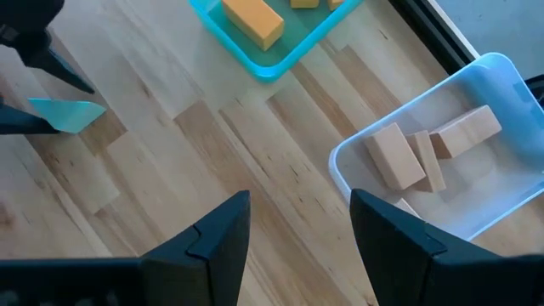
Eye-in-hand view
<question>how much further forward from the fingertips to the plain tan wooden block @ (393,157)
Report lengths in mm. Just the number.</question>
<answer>154</answer>
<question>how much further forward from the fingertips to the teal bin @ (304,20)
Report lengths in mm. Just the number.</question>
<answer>243</answer>
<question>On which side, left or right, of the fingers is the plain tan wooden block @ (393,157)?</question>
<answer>right</answer>
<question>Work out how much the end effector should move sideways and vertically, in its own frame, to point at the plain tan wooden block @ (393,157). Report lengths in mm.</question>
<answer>102 to the right / 42 down</answer>
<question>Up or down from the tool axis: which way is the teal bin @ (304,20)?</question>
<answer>up</answer>
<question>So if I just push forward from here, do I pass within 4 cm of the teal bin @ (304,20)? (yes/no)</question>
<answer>No</answer>
